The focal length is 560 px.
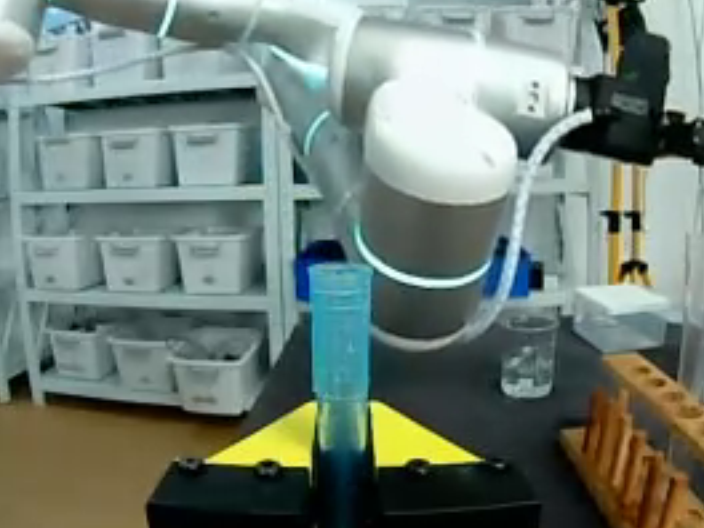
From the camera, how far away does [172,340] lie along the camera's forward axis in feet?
7.52

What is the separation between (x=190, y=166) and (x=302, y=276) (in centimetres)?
60.6

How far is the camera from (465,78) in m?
0.40

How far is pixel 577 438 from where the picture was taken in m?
0.46

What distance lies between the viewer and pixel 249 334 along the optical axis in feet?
7.61

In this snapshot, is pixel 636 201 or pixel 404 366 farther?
pixel 636 201

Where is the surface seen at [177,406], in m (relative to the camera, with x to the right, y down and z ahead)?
(-0.747, 0.627, 2.302)

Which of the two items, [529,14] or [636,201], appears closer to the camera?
[529,14]

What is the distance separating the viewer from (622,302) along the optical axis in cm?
71.0

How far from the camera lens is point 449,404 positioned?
0.59 metres

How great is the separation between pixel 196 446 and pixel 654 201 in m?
2.33

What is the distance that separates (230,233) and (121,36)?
92.2 cm

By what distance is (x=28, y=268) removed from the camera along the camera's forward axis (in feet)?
7.19

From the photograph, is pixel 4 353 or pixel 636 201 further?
pixel 4 353

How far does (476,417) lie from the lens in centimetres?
55.7

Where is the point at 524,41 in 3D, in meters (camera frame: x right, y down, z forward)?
(0.643, -0.814, 1.903)

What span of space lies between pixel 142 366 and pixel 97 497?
25.89 inches
